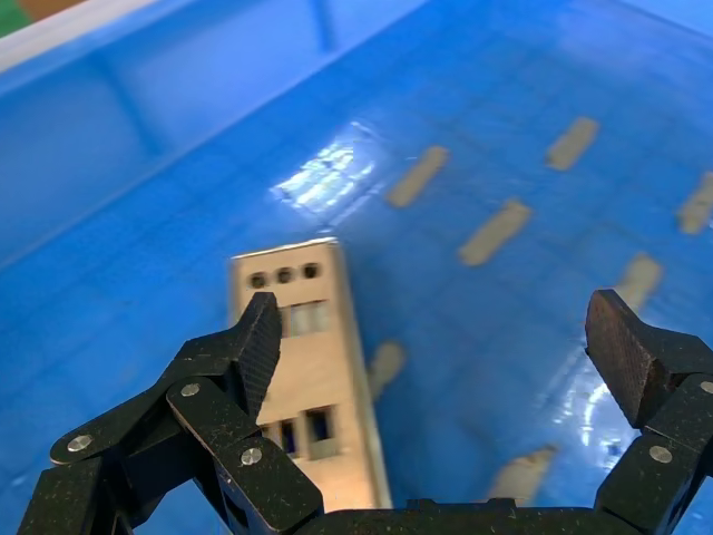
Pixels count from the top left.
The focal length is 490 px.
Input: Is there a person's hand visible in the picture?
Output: No, there isn't.
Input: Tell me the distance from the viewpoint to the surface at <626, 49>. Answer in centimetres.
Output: 31.4
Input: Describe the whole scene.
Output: A black two-fingered gripper reaches over a shiny blue surface with a raised blue wall along one side. A flat, pale metallic-looking piece with holes and rectangular cutouts lies near the left finger, and several blurry grayish-tan strips are spread across the blue surface. Bright reflections shine off the blue in a couple of places.
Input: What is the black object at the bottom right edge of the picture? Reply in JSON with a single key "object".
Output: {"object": "gripper finger"}
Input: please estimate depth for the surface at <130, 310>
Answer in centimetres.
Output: 23.3
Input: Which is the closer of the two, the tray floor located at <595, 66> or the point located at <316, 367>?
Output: point located at <316, 367>
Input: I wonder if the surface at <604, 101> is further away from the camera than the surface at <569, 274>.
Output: Yes
